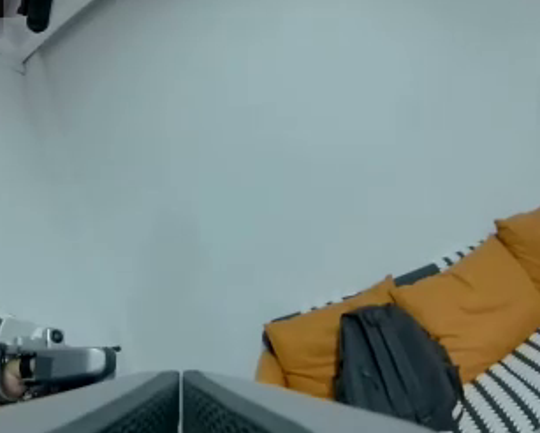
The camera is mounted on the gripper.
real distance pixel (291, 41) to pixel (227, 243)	3 feet
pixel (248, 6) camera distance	4 feet
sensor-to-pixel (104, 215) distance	4 feet
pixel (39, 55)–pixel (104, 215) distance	5 feet
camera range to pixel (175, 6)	4 feet
